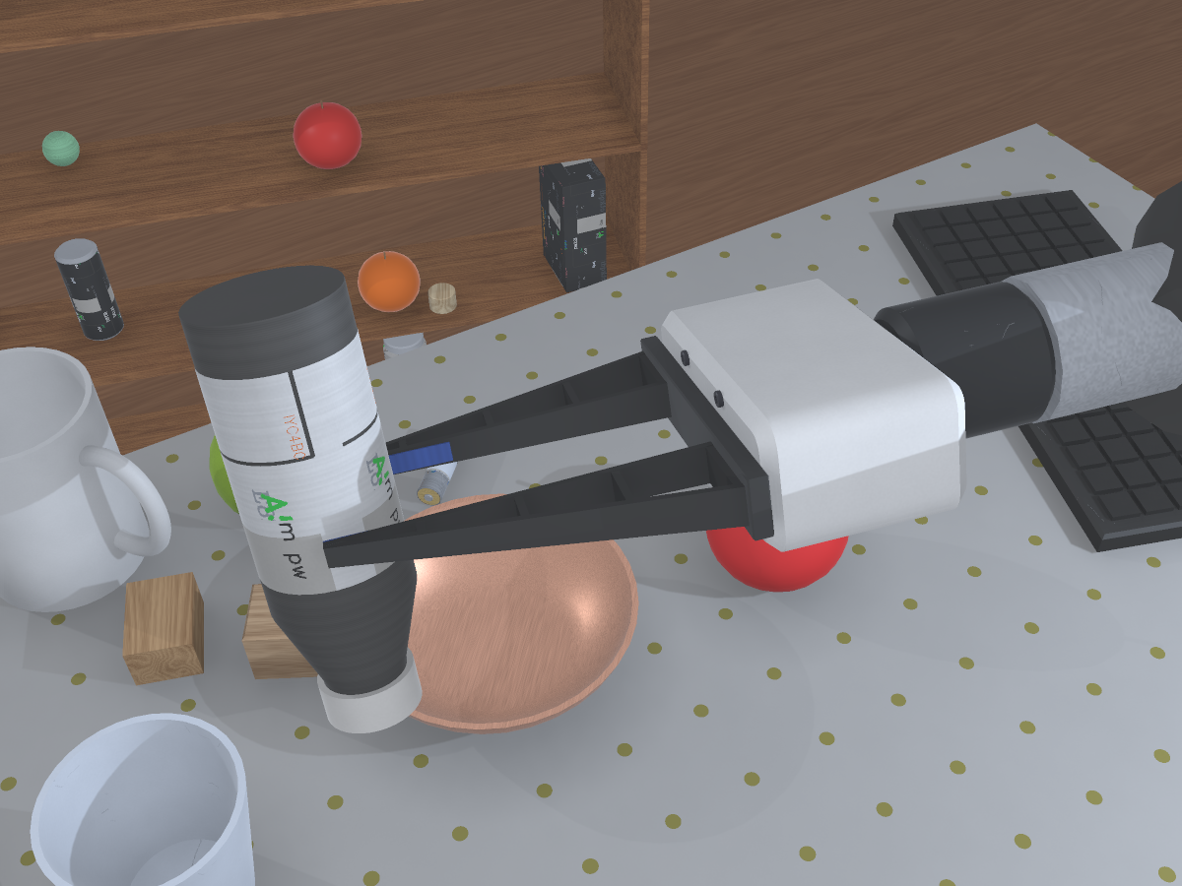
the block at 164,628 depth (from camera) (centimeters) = 62.3
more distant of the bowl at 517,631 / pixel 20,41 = pixel 20,41
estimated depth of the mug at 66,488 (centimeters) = 61.6
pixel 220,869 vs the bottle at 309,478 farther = pixel 220,869
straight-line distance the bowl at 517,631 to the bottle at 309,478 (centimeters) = 31.4
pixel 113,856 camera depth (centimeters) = 53.9
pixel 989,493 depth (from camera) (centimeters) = 70.9
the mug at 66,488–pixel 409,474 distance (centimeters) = 18.5
